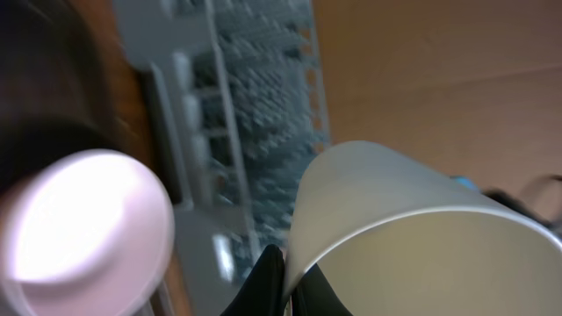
The point at (376, 183) lies at roughly 3 inches from the camera.
The range from the camera to the point at (460, 270) is 4 inches.
The point at (362, 27) lies at roughly 31 inches from the camera.
Relative to the camera, the point at (448, 191) sits at a depth of 3 inches.
Measured from the camera, the point at (400, 190) is 3 inches away.
Of the point at (295, 241) and the point at (220, 193), the more remote from the camera is the point at (220, 193).
